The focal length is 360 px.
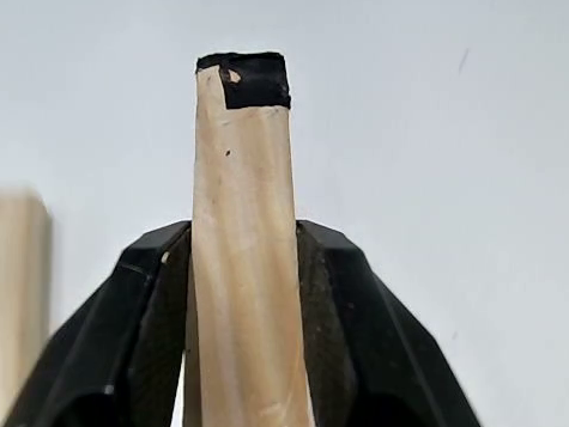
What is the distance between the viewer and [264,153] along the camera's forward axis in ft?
0.327

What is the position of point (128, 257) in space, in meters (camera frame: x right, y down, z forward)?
(-0.032, 0.009, 0.072)

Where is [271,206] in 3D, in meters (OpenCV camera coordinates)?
(-0.004, -0.002, 0.095)

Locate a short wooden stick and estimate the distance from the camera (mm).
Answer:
(241, 163), 98 mm

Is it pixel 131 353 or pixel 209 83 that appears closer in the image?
pixel 131 353

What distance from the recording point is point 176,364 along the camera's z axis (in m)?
0.080

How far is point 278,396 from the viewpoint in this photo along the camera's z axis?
80 millimetres

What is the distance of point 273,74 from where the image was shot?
10.7cm

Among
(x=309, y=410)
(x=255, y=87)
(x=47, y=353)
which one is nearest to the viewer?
(x=47, y=353)

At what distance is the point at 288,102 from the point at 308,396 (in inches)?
3.04

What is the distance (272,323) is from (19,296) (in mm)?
105

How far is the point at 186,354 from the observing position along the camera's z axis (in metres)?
0.088

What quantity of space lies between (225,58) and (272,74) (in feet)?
0.050

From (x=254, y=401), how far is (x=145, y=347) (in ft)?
0.104

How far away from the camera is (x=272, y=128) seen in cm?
10.2

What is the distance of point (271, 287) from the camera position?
87 millimetres

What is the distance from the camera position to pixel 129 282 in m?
0.066

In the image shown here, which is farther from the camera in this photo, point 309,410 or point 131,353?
point 309,410
